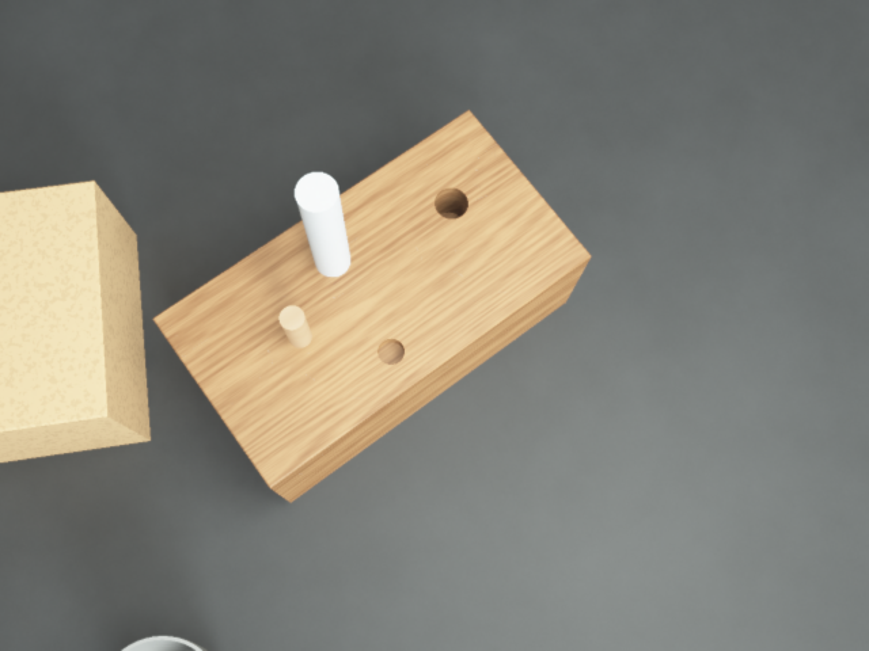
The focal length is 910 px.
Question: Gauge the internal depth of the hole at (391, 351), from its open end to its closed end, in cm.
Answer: 0.6 cm

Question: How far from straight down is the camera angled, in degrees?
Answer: 16°

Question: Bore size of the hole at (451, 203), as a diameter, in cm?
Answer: 1.4 cm

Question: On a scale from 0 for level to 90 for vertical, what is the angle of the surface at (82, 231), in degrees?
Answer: 0°

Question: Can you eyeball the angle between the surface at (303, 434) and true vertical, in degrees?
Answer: 90°

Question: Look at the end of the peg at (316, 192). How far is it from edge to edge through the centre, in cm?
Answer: 1.4 cm

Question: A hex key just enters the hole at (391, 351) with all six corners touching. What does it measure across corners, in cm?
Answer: 1.0 cm

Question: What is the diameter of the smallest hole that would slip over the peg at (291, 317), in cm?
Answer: 0.9 cm

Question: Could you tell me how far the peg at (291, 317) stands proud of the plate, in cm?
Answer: 2.5 cm

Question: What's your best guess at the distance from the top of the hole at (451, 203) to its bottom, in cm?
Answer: 2.5 cm

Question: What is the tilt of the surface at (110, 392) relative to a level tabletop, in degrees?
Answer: 88°

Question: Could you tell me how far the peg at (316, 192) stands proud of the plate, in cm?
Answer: 6.4 cm

